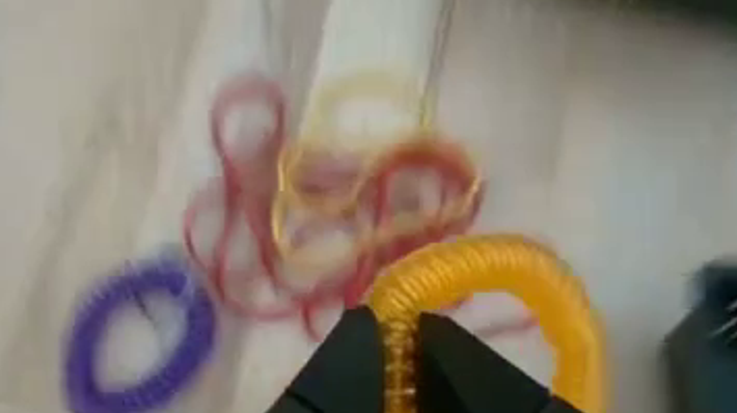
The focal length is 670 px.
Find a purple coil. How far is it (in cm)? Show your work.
Pixel: (100, 405)
Endpoints: (64, 364), (214, 314)
Span in the image = √((214 − 64)² + (364 − 314)²) = 158 px
Physical span ≈ 5.1 cm
Distance = focal length × physical span / span in the image = 670 × 5.1 / 158 = 21.6 cm
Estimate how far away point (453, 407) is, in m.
0.075
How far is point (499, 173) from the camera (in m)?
0.240
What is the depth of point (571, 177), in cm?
24.0
